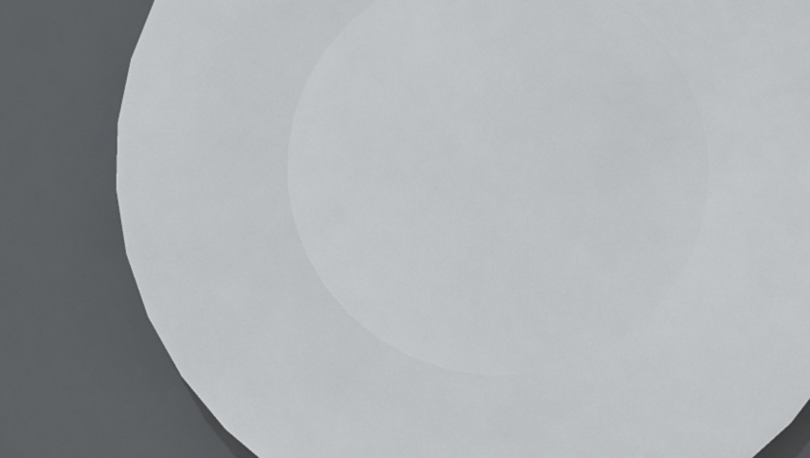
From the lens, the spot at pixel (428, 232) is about 15.1 inches away.
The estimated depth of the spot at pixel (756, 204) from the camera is 14.9 inches.
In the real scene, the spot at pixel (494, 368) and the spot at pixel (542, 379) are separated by 0.5 inches, point to point.
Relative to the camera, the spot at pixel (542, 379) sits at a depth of 14.8 inches.
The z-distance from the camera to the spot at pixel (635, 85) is 15.4 inches.
